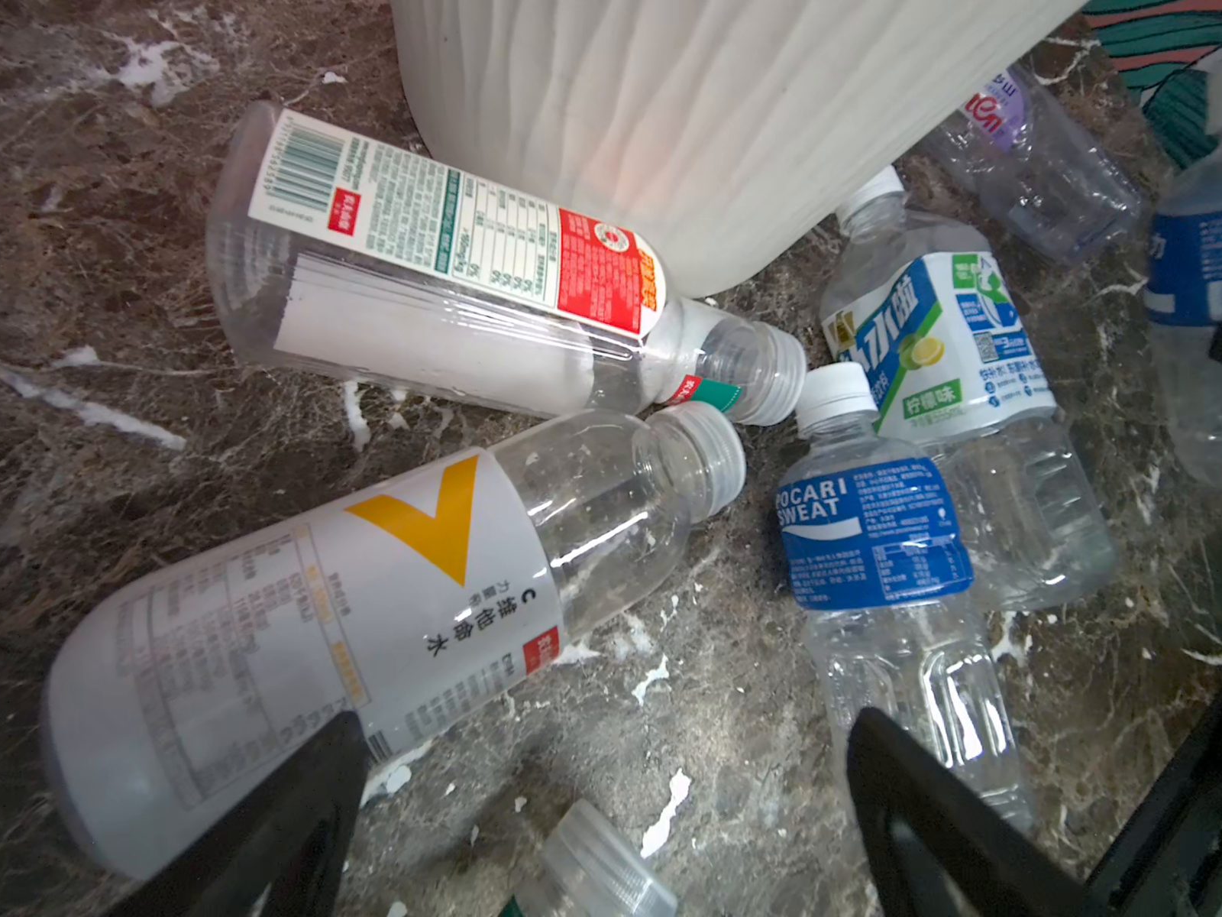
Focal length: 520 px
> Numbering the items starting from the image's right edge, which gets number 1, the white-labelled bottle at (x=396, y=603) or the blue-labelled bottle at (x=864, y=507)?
The blue-labelled bottle
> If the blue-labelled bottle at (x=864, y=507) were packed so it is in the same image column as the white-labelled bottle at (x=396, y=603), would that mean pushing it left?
Yes
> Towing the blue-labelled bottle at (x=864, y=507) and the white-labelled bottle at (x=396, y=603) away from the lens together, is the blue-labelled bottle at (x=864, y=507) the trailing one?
No
